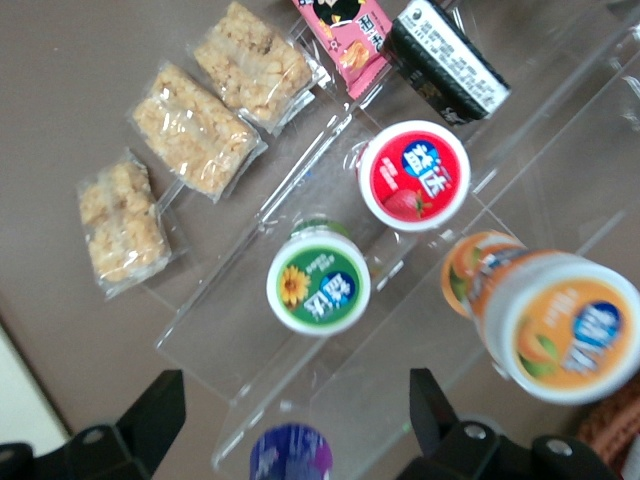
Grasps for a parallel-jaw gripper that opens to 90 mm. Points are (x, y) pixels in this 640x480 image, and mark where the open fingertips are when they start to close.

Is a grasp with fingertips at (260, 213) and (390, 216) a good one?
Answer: No

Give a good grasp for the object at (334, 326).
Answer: [[257, 266], [384, 277]]

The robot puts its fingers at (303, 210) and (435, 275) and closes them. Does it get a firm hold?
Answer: No

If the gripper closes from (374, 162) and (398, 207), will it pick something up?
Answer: No

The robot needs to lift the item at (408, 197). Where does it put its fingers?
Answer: [[395, 246], [410, 106]]

